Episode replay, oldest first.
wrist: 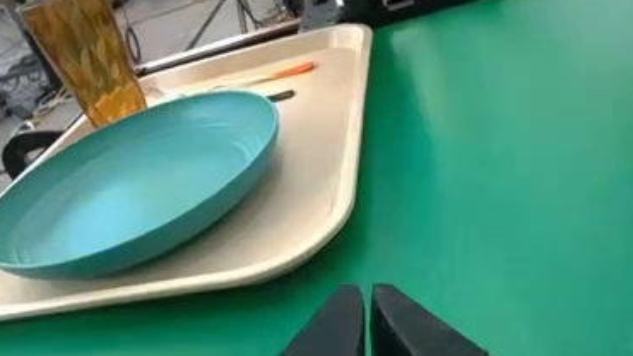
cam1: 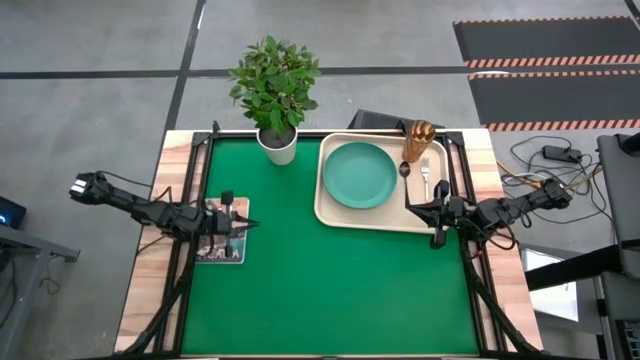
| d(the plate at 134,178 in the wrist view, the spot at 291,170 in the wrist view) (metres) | 0.173 |
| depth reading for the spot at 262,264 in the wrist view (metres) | 0.346 |
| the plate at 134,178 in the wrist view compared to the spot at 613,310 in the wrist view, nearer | spot at 613,310 in the wrist view |
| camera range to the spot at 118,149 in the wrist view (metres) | 0.608 |
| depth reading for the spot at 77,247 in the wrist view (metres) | 0.472 |
